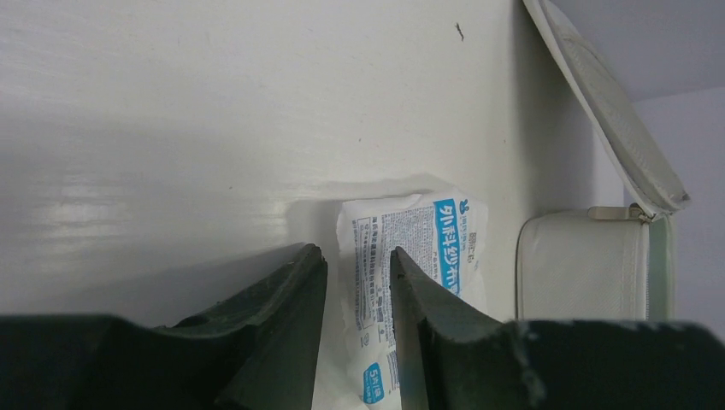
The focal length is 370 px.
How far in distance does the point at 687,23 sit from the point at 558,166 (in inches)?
8.89

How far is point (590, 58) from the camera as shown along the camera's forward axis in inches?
13.05

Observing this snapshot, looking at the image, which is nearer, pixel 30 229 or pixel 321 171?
pixel 30 229

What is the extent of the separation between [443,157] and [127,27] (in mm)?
169

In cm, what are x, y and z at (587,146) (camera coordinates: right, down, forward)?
(28.5, -8.1, 47.6)

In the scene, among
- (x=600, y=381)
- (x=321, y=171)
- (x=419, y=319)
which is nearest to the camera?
(x=600, y=381)

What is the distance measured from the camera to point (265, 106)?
0.14 meters

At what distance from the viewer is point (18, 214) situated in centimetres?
9.0

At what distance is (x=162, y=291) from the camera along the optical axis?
0.11 m

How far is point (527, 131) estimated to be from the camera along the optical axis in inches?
12.82

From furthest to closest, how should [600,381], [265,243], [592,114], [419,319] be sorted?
[592,114]
[265,243]
[419,319]
[600,381]

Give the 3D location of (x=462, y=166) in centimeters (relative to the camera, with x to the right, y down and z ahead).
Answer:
(6.2, -2.8, 24.4)

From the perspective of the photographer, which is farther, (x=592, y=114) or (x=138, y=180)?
(x=592, y=114)

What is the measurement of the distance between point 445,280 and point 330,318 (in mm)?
67

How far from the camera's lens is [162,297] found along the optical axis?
112 mm

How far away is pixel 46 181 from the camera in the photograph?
9.4 centimetres

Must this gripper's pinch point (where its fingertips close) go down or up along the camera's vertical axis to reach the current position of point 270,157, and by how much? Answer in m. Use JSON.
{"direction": "up", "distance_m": 0.036}

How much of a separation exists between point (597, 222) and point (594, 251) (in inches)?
1.00

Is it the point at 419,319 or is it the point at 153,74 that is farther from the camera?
the point at 153,74

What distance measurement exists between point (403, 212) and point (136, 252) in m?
0.10

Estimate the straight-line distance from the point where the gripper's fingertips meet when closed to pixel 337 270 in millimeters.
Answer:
17

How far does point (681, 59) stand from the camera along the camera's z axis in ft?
1.65

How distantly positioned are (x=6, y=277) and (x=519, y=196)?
0.31m

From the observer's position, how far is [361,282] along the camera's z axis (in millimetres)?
157

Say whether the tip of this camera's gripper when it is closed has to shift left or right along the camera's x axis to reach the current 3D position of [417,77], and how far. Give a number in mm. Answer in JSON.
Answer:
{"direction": "right", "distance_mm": 33}

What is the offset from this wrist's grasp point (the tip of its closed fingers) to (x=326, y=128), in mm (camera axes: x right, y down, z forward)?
(-13, -51, 11)

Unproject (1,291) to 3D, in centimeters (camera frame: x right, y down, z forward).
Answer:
(-8.7, 2.0, 8.8)
